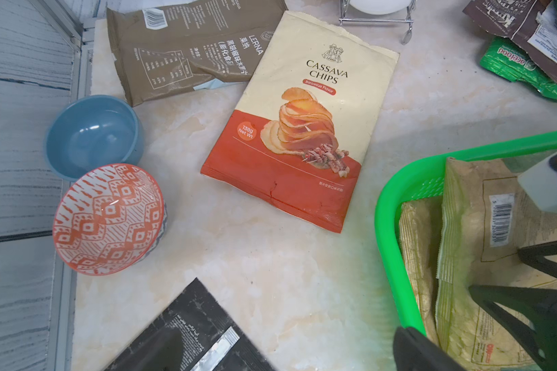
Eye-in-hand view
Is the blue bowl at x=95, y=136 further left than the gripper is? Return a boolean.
True
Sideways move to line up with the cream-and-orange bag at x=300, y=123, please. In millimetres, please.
Best guess: 28 millimetres right.
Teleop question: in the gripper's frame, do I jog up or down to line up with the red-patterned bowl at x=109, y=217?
Go down.
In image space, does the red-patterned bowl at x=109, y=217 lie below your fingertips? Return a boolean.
False.
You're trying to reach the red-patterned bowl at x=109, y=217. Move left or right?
Going by the photo, left.
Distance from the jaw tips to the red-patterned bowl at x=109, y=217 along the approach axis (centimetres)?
Around 17.3 centimetres to go.
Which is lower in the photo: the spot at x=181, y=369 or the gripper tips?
In the photo, the spot at x=181, y=369 appears lower than the gripper tips.
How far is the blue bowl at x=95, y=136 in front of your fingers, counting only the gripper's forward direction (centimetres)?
Around 25.5 centimetres forward.
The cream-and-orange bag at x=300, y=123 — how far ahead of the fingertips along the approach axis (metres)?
0.264 metres along the approach axis.
